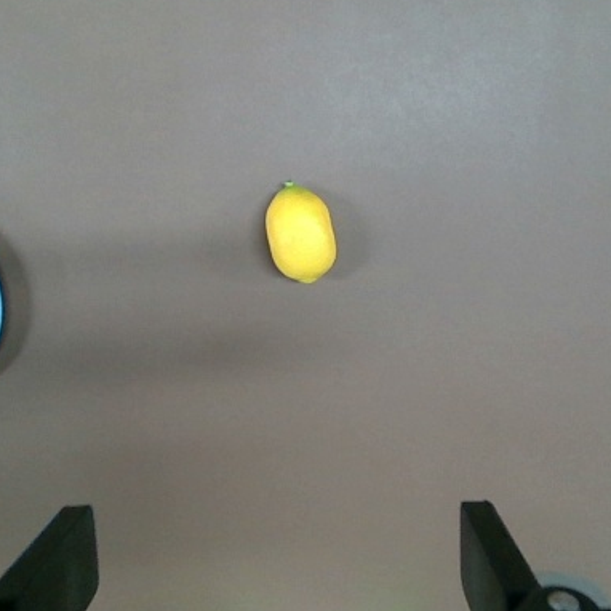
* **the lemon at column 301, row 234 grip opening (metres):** 0.058
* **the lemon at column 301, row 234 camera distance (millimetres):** 543
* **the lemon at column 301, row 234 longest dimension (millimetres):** 91
